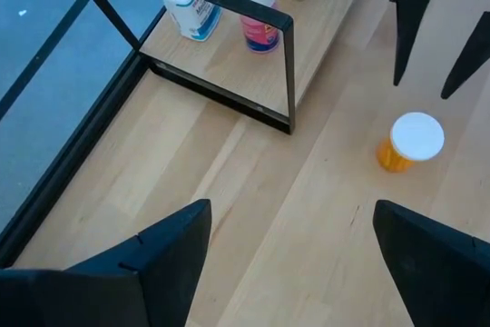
Input: When pixel columns are numbered from the right, which object has the smaller column index, the white bottle at (200, 25) or the white cap at (416, 130)?
Output: the white cap
Input: To separate the white bottle at (200, 25) from the white cap at (416, 130) by inserting the gripper between them, on which side of the white bottle at (200, 25) does it enter in the image, left or right?
Output: right
